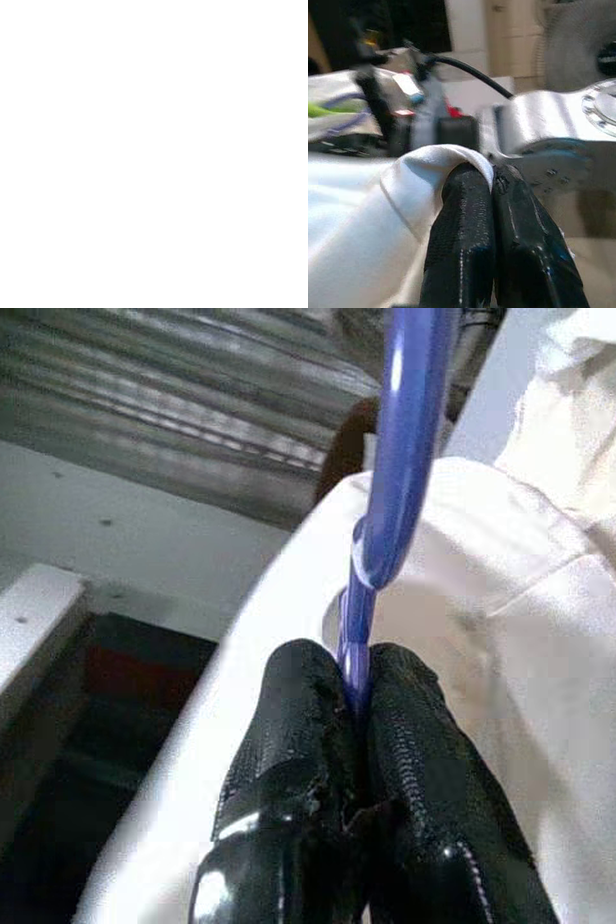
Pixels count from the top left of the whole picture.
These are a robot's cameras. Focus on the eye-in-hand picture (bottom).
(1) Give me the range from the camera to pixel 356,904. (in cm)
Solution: 5.8 cm
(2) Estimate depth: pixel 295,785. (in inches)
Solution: 2.3 in
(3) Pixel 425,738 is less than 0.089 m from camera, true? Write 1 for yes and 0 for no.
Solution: 1
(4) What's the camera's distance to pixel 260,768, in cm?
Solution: 6.2 cm
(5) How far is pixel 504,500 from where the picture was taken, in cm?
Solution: 20.8 cm
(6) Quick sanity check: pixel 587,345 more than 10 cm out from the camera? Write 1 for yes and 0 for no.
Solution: 1
